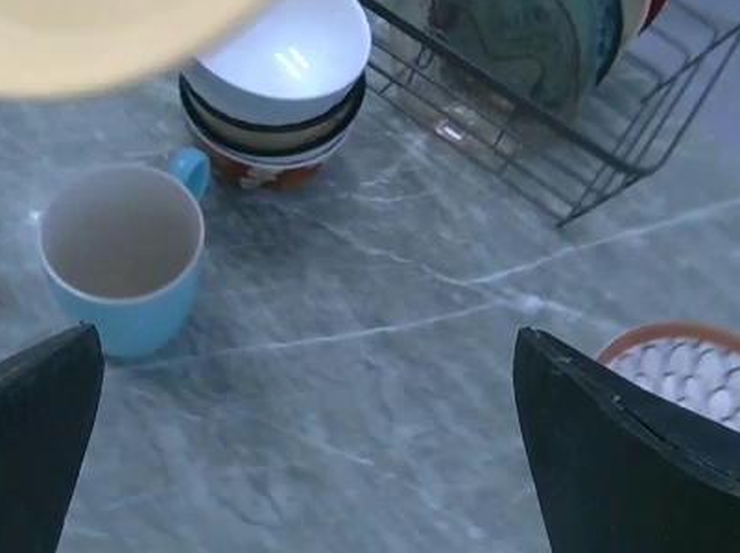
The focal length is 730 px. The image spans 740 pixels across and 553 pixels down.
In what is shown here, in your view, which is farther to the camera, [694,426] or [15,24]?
[15,24]

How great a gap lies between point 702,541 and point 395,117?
0.519 meters

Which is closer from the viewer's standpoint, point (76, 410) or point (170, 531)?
point (76, 410)

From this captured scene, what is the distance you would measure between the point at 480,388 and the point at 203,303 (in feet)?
0.618

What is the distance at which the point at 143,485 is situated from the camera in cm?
40.3

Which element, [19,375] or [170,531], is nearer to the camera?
[19,375]

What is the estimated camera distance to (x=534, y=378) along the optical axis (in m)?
0.138

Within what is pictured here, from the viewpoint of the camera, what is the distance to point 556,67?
0.501 m

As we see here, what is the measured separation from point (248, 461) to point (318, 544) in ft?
0.201

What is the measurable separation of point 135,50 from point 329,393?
0.288 m

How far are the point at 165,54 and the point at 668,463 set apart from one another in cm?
17.1

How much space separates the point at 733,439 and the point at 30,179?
475 mm

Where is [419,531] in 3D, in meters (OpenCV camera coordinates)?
(0.029, 0.149, 0.430)

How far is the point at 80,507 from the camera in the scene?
0.390m

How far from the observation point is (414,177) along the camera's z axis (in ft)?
1.799

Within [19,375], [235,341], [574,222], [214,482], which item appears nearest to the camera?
[19,375]

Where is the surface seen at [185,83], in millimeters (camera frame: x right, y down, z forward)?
(-110, -115, 425)

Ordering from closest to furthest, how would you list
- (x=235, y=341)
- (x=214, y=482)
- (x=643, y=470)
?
(x=643, y=470) < (x=214, y=482) < (x=235, y=341)

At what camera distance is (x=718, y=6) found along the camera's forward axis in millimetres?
598

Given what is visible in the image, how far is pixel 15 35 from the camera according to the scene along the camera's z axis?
8.73 inches

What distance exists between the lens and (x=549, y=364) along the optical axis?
0.129 m

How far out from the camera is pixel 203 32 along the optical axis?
19.9 centimetres

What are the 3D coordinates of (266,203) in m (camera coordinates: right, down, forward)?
(-0.073, -0.051, 0.507)
